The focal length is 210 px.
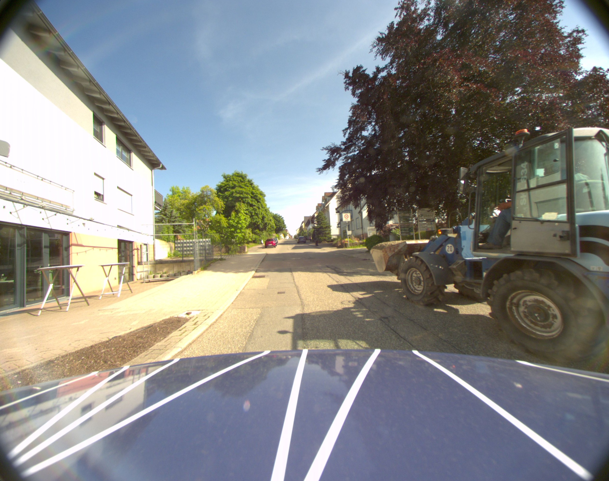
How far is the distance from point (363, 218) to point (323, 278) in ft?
65.5

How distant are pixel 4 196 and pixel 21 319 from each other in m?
3.33

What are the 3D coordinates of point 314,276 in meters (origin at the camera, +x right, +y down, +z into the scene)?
(0.38, 1.40, 9.00)

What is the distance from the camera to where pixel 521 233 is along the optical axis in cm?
296

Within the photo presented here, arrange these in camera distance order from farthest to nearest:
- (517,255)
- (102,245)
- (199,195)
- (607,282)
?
(199,195) → (102,245) → (517,255) → (607,282)

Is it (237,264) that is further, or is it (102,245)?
(237,264)

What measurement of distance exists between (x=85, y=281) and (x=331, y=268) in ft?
34.6

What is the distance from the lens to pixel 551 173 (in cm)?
242

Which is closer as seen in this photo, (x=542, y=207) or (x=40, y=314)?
(x=542, y=207)

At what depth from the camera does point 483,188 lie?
10.7 ft

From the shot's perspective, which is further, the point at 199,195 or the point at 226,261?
the point at 199,195

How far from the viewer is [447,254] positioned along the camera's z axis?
4224 mm

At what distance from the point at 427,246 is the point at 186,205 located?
25336mm

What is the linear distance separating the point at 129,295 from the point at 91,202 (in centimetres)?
511

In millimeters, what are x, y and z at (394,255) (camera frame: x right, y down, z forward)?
(2191, 323, 5274)

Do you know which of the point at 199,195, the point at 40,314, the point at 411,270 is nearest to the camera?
the point at 411,270

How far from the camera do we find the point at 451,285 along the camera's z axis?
146 inches

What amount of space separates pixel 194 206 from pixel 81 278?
18546 millimetres

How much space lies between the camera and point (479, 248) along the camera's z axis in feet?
12.3

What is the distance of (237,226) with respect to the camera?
21.9m

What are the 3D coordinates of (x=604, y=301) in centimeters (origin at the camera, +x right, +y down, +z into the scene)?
(278, 55, 199)

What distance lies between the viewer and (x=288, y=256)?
18194mm

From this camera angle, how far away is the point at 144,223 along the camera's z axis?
14.8 m
